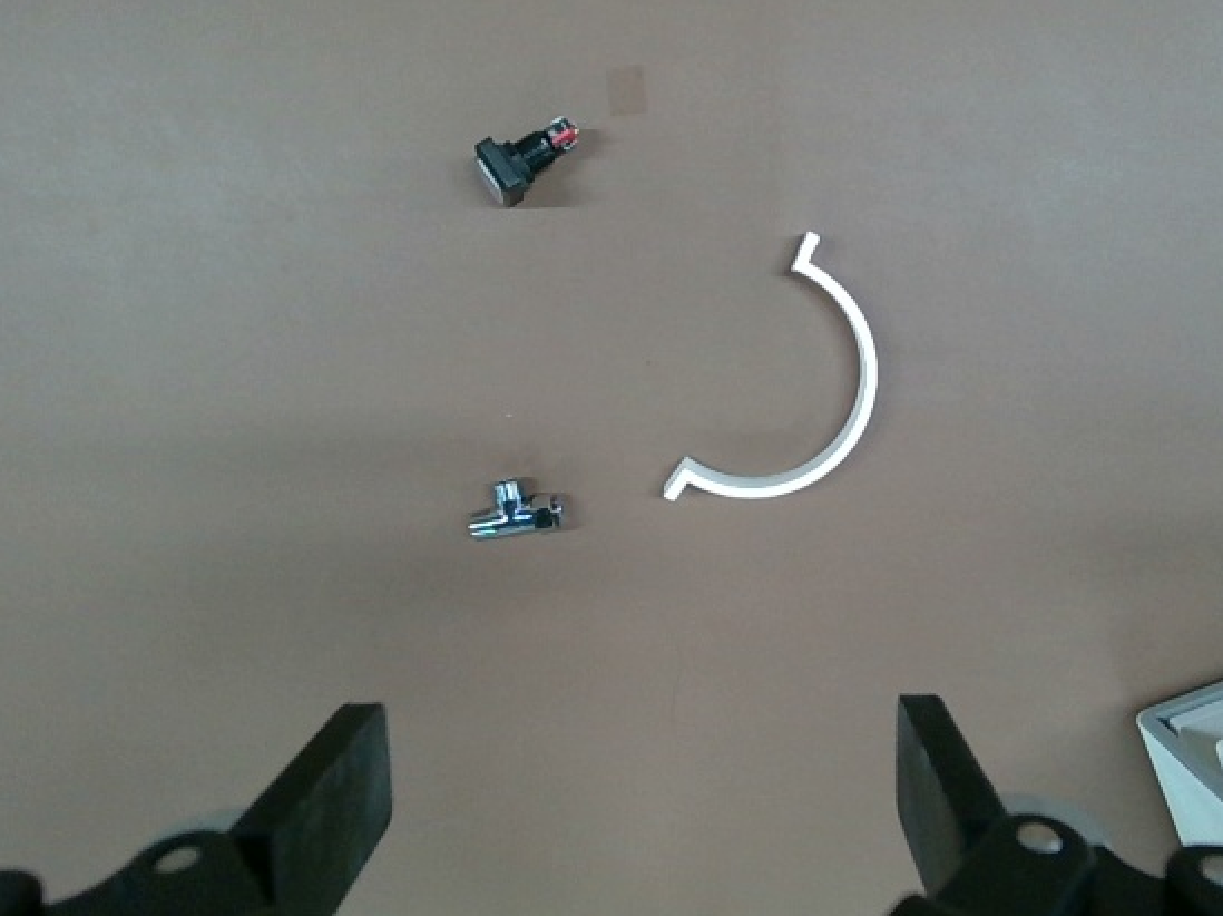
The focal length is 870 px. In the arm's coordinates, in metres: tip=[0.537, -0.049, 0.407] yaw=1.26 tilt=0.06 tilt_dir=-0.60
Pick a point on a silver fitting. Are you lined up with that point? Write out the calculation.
Silver fitting: pixel (511, 511)
Going straight down, the gripper lands at: (697, 397)
Gap right in the image ≈ -0.124 m
Gap up in the image ≈ -0.072 m
Image right, in the arm's axes = (cos(yaw), sin(yaw)) = (cos(1.26), sin(1.26)) = (0.306, 0.952)
Image up, in the arm's axes = (-sin(yaw), cos(yaw)) = (-0.952, 0.306)
Move = gap right · image right + gap up · image up = -0.124 · (0.306, 0.952) + (-0.072) · (-0.952, 0.306) = (0.031, -0.140) m
New position = tip + move = (0.537, -0.049) + (0.031, -0.140) = (0.568, -0.189) m
Distance to move = √(0.031² + (-0.140)²) = 0.143 m
Lined up (within 0.02 m)? 0.143 ≥ 0.02, so no
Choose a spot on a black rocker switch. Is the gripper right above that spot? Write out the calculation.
Black rocker switch: pixel (515, 166)
Going straight down, the gripper lands at: (697, 397)
Gap right in the image ≈ -0.107 m
Gap up in the image ≈ 0.149 m
Image right, in the arm's axes = (cos(yaw), sin(yaw)) = (cos(1.26), sin(1.26)) = (0.306, 0.952)
Image up, in the arm's axes = (-sin(yaw), cos(yaw)) = (-0.952, 0.306)
Move = gap right · image right + gap up · image up = -0.107 · (0.306, 0.952) + 0.149 · (-0.952, 0.306) = (-0.175, -0.056) m
New position = tip + move = (0.537, -0.049) + (-0.175, -0.056) = (0.362, -0.105) m
Distance to move = √((-0.175)² + (-0.056)²) = 0.184 m
Lined up (within 0.02 m)? 0.184 ≥ 0.02, so no
